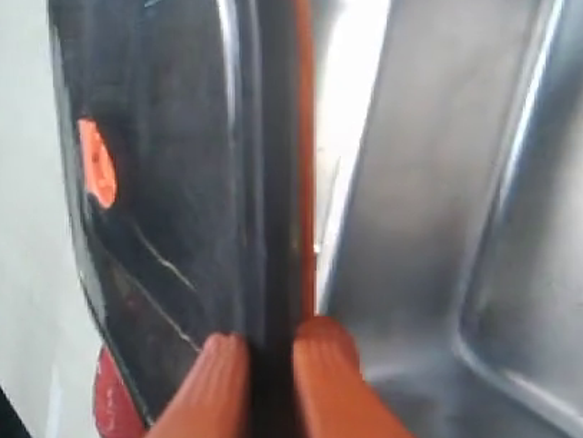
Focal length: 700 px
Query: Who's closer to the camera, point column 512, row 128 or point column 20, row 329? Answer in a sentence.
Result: When point column 512, row 128 and point column 20, row 329 are compared by distance to the camera, the closer is point column 512, row 128.
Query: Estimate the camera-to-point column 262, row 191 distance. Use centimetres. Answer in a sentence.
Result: In camera coordinates, point column 262, row 191 has a depth of 10.4 centimeters.
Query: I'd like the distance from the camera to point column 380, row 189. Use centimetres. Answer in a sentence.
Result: Point column 380, row 189 appears at a camera distance of 18.3 centimeters.
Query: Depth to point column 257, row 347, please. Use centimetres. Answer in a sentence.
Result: Point column 257, row 347 appears at a camera distance of 10.8 centimeters.
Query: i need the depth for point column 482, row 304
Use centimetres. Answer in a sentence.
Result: The range from the camera to point column 482, row 304 is 20.2 centimeters.
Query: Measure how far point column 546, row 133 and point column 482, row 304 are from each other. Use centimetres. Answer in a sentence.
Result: The distance from point column 546, row 133 to point column 482, row 304 is 5.1 centimeters.
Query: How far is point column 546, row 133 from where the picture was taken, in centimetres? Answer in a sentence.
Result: The camera sees point column 546, row 133 at a depth of 18.4 centimeters.
